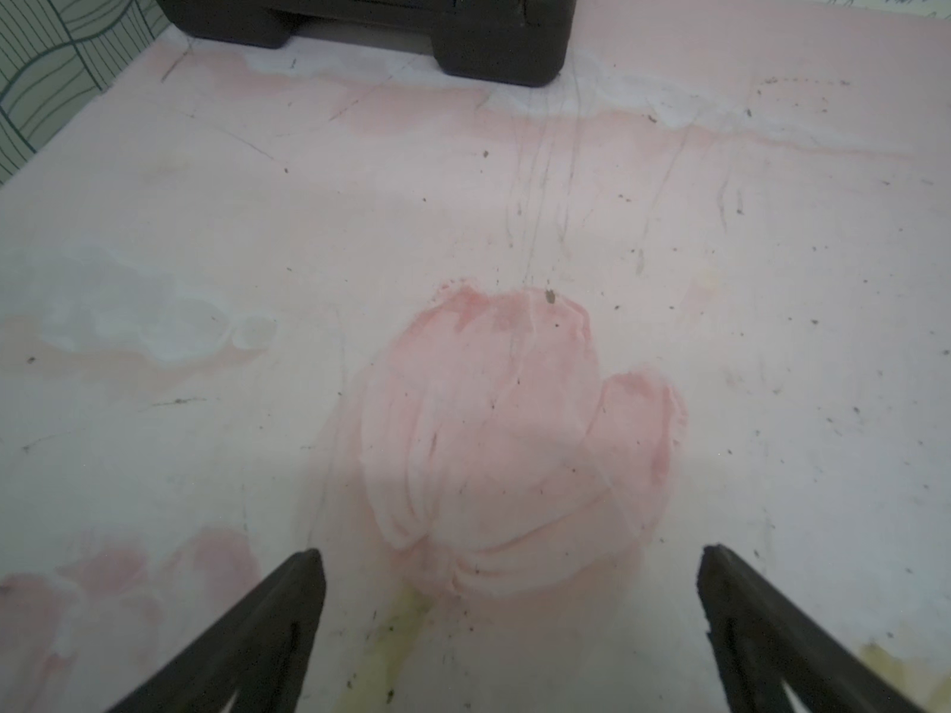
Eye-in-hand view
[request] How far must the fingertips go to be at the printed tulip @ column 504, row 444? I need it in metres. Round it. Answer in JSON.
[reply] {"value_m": 0.05}
